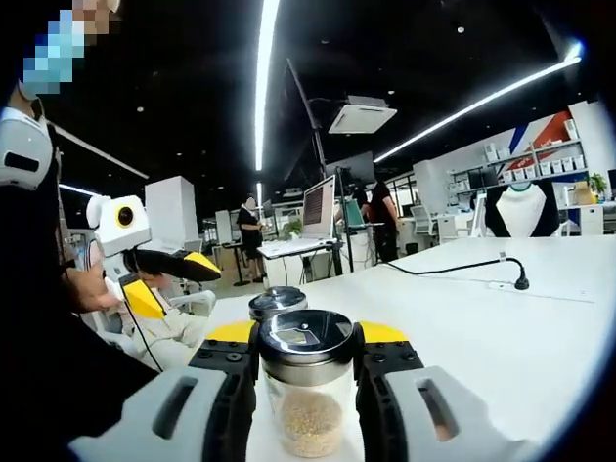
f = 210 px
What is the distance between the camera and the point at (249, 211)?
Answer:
It's roughly 367 cm from the lens.
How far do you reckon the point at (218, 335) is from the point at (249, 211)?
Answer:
Somewhere around 376 cm.
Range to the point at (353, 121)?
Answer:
298 cm.
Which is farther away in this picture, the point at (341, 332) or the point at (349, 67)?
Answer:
It would be the point at (349, 67).
